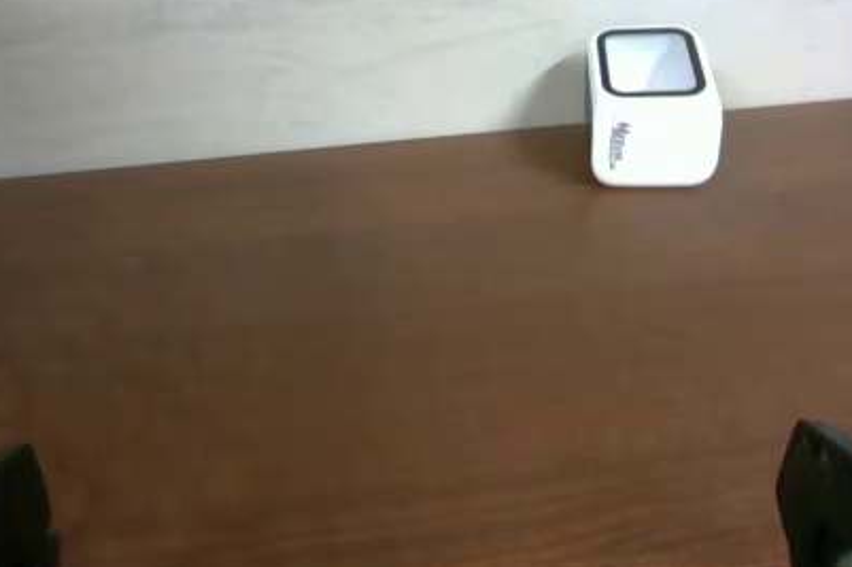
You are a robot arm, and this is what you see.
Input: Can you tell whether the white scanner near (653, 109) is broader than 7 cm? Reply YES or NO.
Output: YES
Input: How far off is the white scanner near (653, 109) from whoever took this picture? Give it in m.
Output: It's roughly 0.494 m from the lens.
